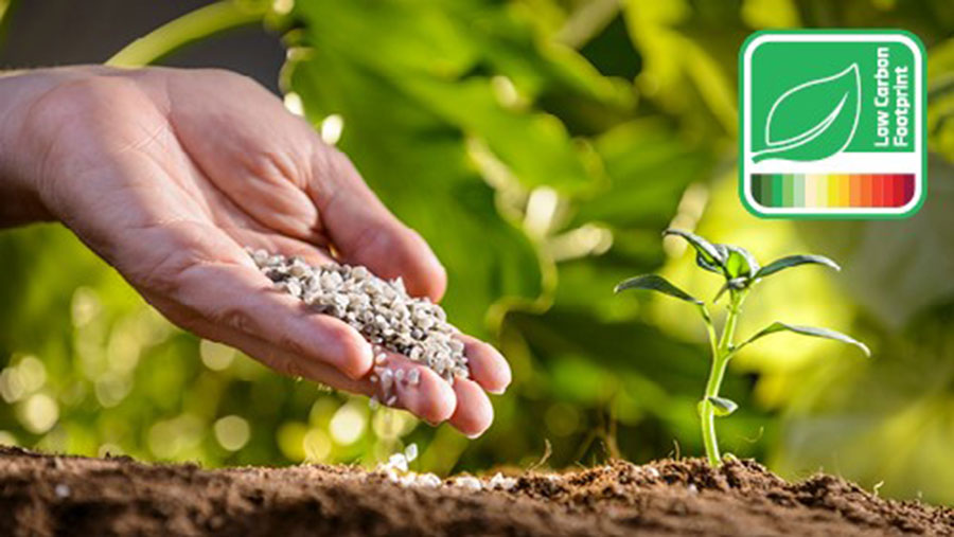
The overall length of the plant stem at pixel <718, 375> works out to 5 cm.
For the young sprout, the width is 8 cm.
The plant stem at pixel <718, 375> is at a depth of 60 cm.
